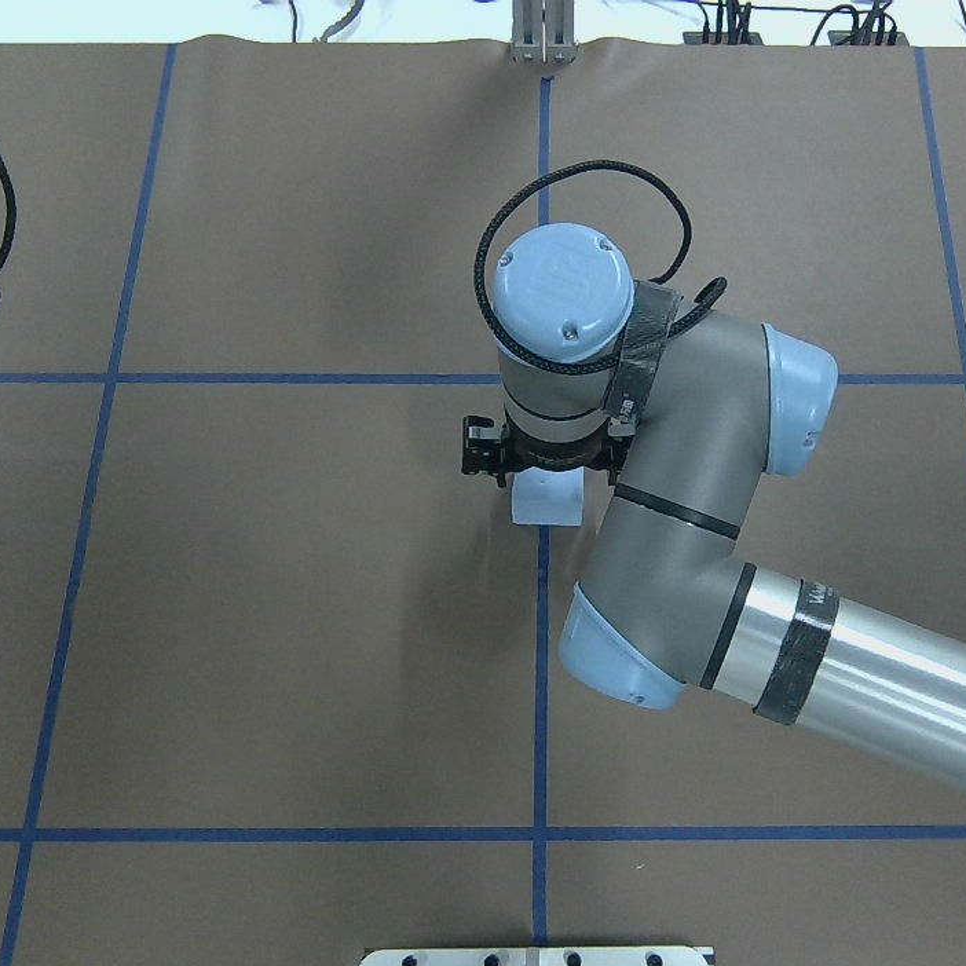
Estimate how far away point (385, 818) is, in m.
0.759
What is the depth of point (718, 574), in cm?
51.9
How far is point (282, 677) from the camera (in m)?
0.796
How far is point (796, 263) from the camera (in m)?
0.946
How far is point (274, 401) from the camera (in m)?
0.891
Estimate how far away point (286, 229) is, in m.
0.952
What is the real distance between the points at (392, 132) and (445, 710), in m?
0.595
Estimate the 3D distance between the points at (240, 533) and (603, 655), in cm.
45.1
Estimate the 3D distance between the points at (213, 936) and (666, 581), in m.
0.483
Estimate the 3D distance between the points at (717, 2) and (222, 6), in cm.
61.1
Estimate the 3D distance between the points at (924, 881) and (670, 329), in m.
0.506
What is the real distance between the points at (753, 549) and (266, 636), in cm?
42.5
